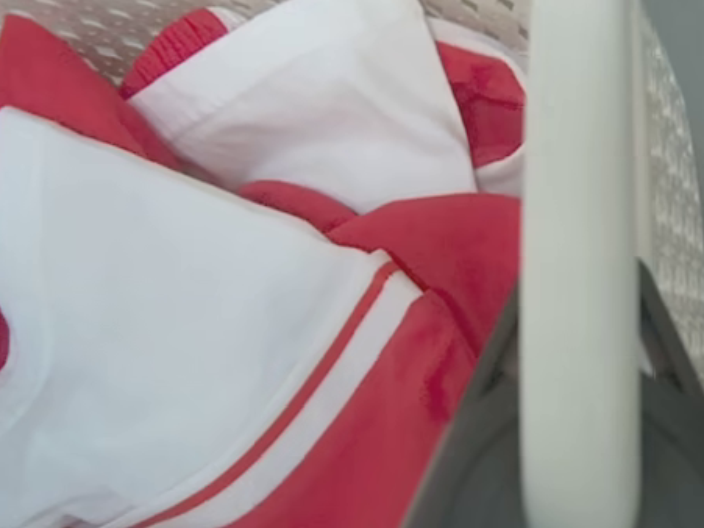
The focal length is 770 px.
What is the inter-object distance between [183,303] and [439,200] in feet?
0.239

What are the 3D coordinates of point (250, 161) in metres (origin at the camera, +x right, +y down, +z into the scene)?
(-0.027, -0.029, 0.229)

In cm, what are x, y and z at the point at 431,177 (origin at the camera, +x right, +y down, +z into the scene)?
(2.1, -2.3, 20.3)

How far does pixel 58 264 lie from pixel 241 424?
0.064 meters

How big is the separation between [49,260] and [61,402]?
37mm

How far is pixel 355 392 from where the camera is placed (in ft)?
0.665

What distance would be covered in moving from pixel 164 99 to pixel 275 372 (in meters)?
0.082

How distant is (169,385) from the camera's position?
0.219 meters

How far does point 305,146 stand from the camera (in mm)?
219

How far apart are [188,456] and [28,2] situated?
135 millimetres

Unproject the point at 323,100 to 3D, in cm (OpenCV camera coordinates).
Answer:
(-0.6, -4.3, 20.6)

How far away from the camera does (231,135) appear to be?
225mm

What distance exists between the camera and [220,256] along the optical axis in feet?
0.701

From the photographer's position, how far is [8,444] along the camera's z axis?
9.12 inches

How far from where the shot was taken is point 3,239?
0.745 ft

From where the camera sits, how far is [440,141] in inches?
7.83

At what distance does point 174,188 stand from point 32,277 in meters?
0.043

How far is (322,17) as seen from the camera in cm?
19.8
